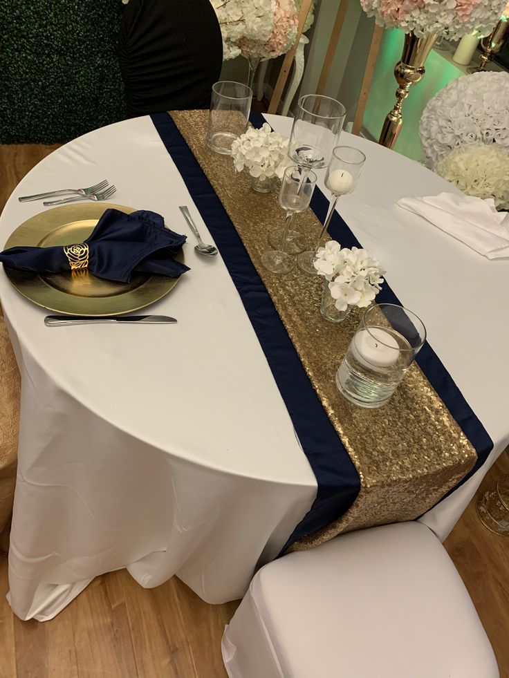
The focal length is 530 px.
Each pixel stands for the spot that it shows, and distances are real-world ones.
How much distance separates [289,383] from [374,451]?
171 mm

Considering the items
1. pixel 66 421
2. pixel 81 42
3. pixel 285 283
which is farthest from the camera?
pixel 81 42

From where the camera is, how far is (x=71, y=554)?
1.13 m

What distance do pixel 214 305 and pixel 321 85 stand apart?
2.01 meters

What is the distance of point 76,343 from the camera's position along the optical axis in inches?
33.7

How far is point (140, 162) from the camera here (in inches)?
50.3

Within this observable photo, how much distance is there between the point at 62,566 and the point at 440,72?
251cm

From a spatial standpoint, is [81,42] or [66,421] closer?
[66,421]

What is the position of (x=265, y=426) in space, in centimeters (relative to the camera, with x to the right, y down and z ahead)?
(2, 13, 81)

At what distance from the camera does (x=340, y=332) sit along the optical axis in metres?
0.98

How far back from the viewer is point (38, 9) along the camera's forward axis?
246 cm

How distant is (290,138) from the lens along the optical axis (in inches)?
42.9

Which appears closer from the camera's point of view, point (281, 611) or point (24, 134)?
point (281, 611)

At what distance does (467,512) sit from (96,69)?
2635 mm

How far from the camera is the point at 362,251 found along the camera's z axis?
0.89 m

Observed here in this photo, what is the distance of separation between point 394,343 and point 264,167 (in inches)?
21.8

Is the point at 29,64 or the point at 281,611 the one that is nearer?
the point at 281,611

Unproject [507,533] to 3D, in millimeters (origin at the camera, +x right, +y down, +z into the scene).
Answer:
(797, 613, 1670)

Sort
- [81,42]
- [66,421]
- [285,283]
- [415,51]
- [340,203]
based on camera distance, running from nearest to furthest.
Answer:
[66,421], [285,283], [340,203], [415,51], [81,42]

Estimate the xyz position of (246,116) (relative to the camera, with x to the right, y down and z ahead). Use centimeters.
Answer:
(-2, -57, 137)

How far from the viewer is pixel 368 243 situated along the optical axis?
1.22 m

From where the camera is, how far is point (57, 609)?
49.3 inches

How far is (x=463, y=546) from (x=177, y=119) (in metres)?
1.51
